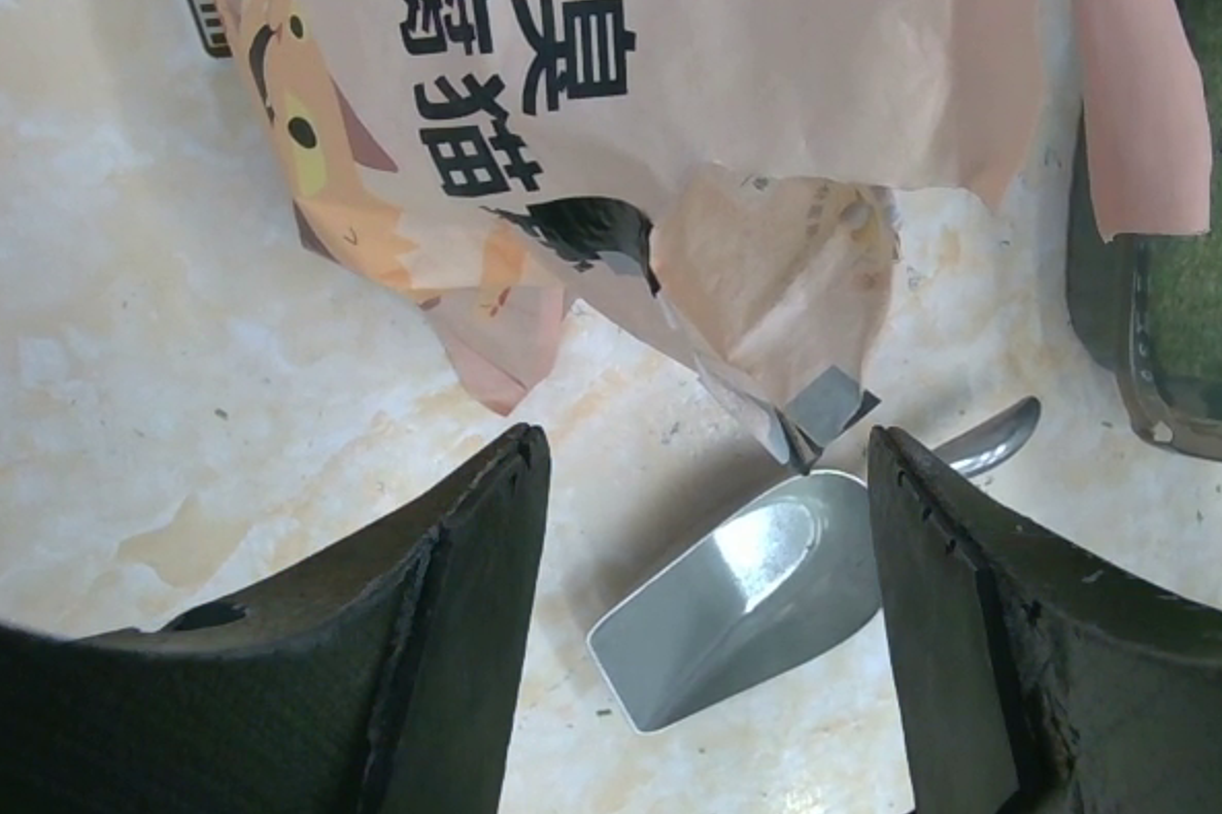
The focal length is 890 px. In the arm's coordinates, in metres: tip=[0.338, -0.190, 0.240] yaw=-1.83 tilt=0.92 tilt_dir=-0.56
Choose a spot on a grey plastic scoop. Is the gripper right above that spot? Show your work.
Grey plastic scoop: pixel (767, 592)
Going straight down, the gripper lands at: (512, 382)
Error right in the picture ~ 0.119 m
Error up in the picture ~ -0.101 m
Picture right, in the arm's axes = (cos(yaw), sin(yaw)) = (cos(-1.83), sin(-1.83)) = (-0.256, -0.967)
Picture up, in the arm's axes = (-sin(yaw), cos(yaw)) = (0.967, -0.256)
Move = error right * picture right + error up * picture up = 0.119 * (-0.256, -0.967) + (-0.101) * (0.967, -0.256) = (-0.128, -0.089) m
Goal = tip + move = (0.338, -0.190) + (-0.128, -0.089) = (0.210, -0.279) m
Length of the move = sqrt((-0.128)**2 + (-0.089)**2) = 0.156 m
Lined up (within 0.02 m)? 0.156 >= 0.02, so no
